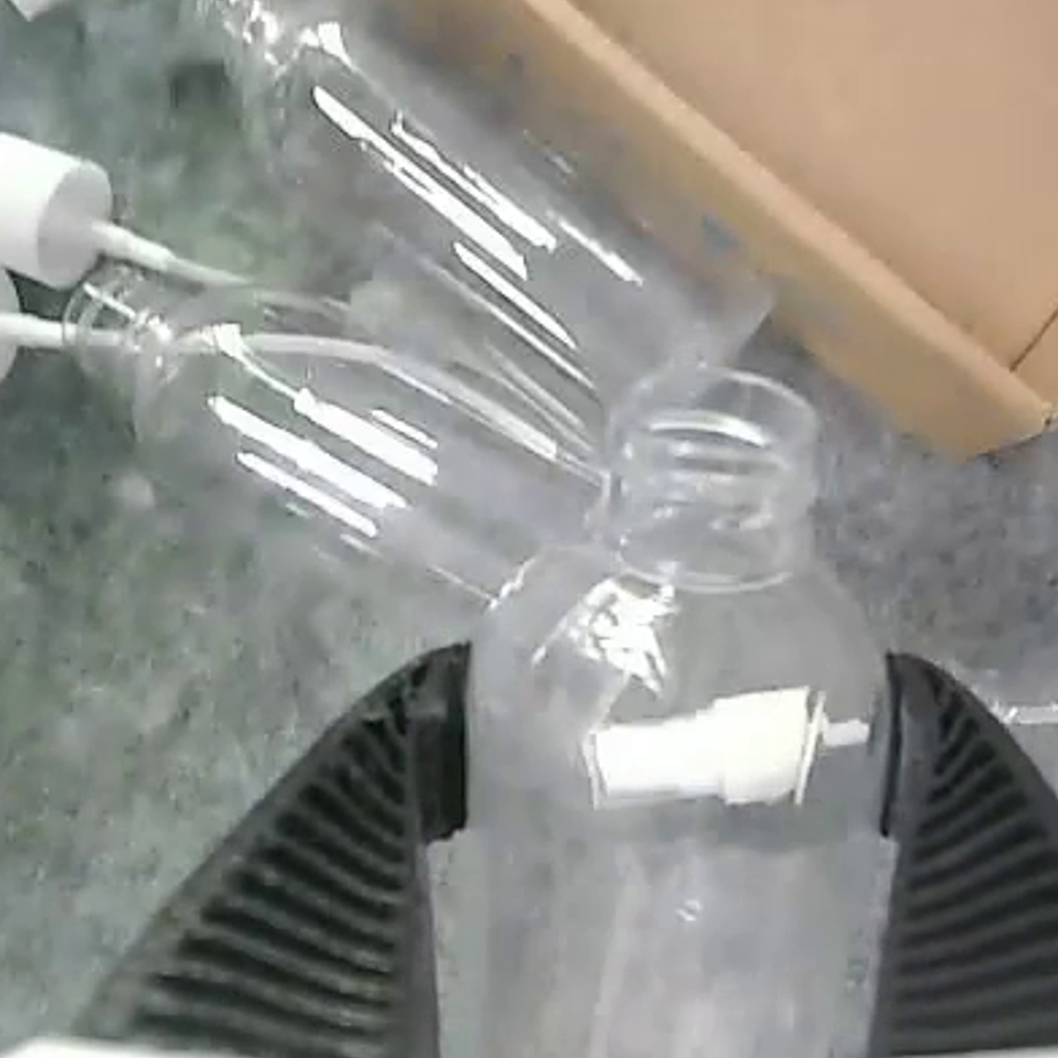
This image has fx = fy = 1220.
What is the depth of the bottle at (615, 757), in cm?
12.7
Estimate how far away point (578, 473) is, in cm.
23.6
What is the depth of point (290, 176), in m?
0.238
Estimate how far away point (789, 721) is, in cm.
12.4
